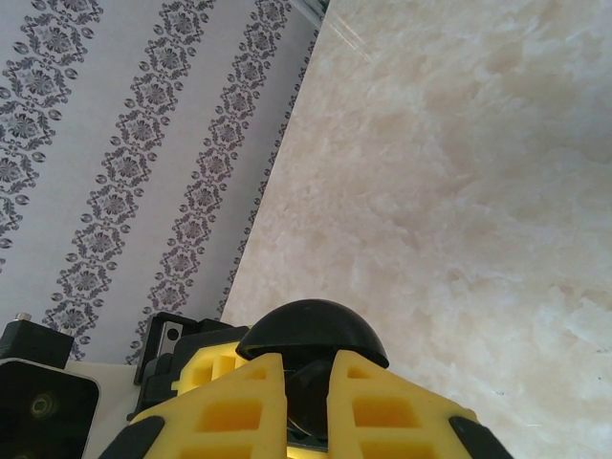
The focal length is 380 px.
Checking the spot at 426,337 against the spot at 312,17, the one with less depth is the spot at 426,337.
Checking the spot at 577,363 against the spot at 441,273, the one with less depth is the spot at 577,363.
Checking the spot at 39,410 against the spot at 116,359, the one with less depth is the spot at 39,410.
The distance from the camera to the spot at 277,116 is 728 mm.
